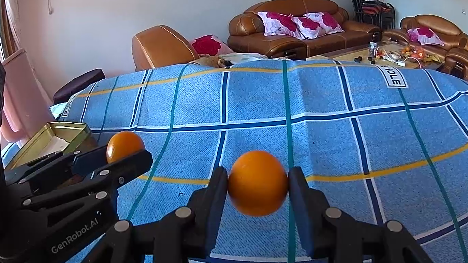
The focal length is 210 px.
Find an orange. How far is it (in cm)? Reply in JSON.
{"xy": [258, 180], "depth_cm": 10.9}
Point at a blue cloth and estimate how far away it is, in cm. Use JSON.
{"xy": [359, 146], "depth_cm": 20.2}
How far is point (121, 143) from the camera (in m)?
0.141
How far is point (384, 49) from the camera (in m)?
1.488
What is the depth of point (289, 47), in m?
1.976
